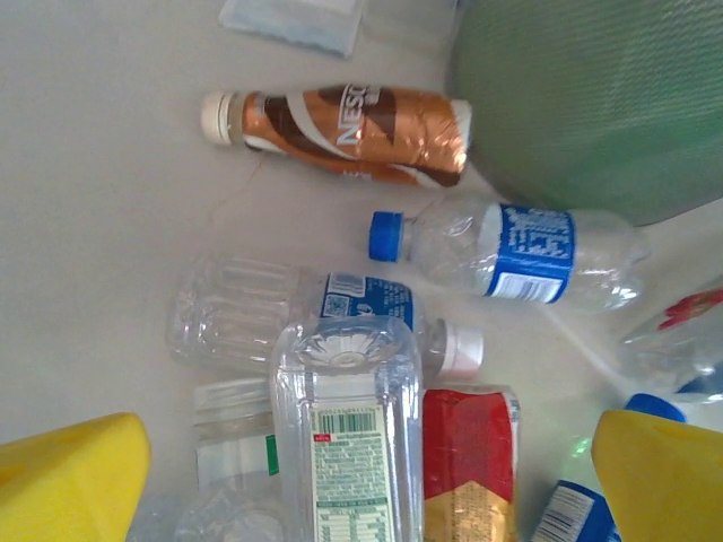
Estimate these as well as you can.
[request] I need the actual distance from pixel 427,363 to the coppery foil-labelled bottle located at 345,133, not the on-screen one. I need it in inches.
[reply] 5.3in
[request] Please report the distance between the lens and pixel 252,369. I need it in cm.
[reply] 22.2cm
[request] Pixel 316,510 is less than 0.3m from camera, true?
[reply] Yes
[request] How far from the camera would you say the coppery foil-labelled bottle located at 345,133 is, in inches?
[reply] 9.9in
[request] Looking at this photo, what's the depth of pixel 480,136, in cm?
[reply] 28.9cm
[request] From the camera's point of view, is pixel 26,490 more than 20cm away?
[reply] No
